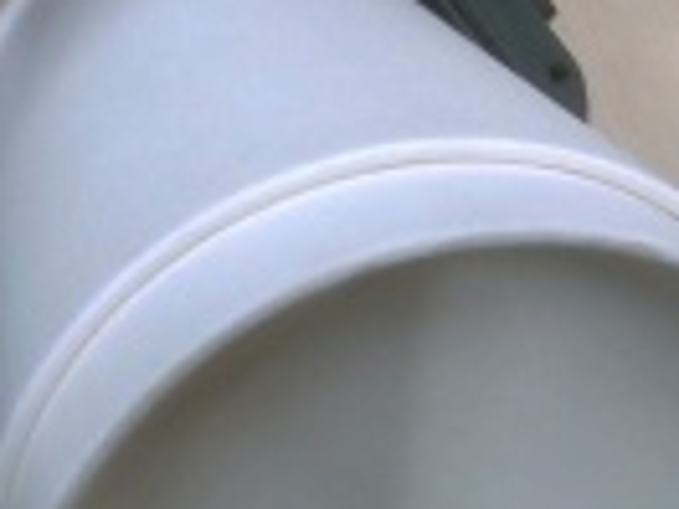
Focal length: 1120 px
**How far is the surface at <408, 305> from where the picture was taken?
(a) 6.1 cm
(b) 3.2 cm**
a

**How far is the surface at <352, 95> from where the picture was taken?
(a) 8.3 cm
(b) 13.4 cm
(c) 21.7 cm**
a

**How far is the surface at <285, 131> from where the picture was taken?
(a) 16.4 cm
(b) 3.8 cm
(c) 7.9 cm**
c

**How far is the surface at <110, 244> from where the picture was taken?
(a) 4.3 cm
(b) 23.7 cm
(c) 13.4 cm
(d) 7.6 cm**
d

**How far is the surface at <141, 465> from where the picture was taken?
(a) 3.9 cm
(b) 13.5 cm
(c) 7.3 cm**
c

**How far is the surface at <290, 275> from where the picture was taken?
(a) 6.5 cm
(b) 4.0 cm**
a

